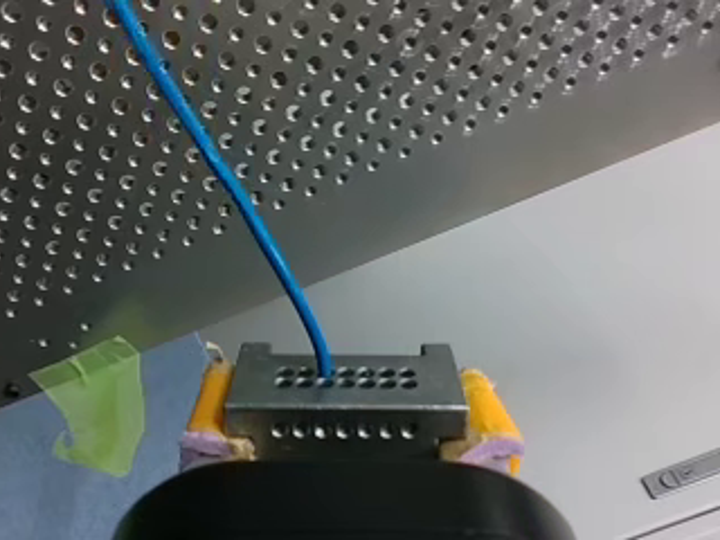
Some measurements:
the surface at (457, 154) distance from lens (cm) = 40.9
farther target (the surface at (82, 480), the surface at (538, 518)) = surface at (82, 480)
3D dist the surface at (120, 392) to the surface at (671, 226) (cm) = 72.8
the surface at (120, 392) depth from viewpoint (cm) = 45.7
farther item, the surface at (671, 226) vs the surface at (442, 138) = surface at (671, 226)
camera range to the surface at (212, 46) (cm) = 34.1
